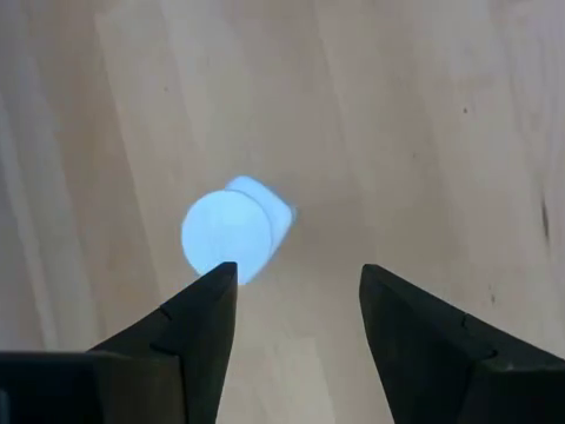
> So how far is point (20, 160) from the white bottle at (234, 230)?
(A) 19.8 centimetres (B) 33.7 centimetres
(A) 19.8 centimetres
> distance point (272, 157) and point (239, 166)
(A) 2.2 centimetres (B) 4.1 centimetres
(A) 2.2 centimetres
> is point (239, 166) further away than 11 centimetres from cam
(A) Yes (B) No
(A) Yes
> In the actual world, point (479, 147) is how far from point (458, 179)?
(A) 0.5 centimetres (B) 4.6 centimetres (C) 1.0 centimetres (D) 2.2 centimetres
(D) 2.2 centimetres
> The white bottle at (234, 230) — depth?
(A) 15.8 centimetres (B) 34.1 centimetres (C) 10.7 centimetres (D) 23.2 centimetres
(A) 15.8 centimetres
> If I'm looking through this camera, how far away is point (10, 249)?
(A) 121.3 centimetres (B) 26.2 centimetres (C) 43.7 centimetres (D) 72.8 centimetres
(B) 26.2 centimetres
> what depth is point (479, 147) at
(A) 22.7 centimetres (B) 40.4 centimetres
(A) 22.7 centimetres
